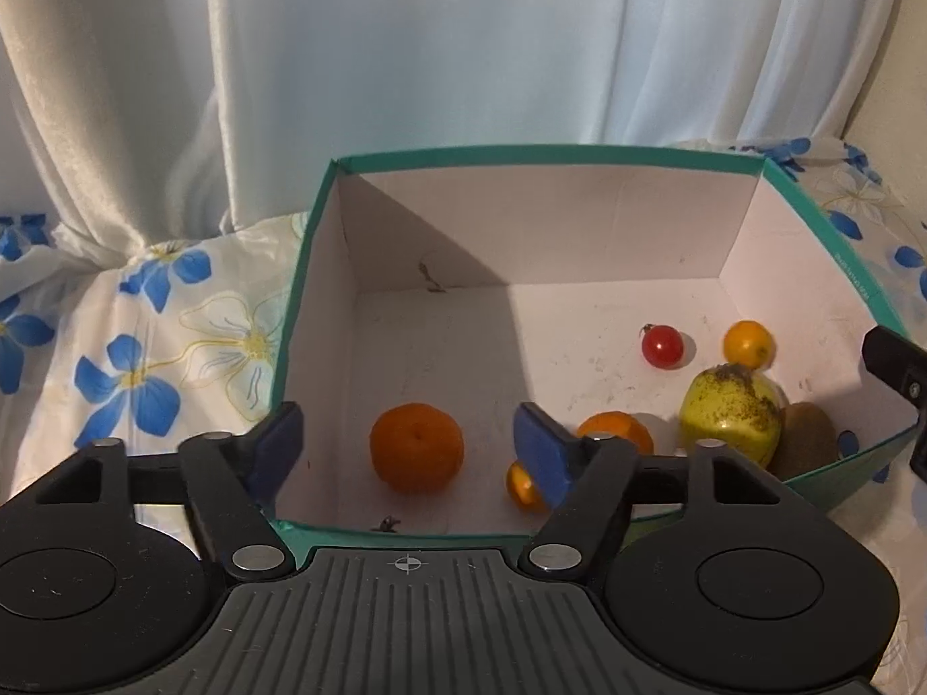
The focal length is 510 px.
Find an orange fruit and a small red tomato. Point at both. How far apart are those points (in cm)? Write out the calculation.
Orange fruit: pixel (417, 445), depth ≈ 22.5 cm
Small red tomato: pixel (664, 348), depth ≈ 27.1 cm
Offset across the image ≈ 15.3 cm
Depth offset = 27.1 - 22.5 = 4.6 cm
Distance = √(offset across the image² + depth offset²) = √(15.3² + 4.6²) = 16.0 cm
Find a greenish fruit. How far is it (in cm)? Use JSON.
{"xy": [732, 403], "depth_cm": 20.3}
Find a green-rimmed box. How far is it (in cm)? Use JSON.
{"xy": [477, 281], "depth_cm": 33.8}
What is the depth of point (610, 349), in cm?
29.6
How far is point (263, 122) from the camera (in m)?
0.322
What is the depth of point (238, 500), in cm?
7.5
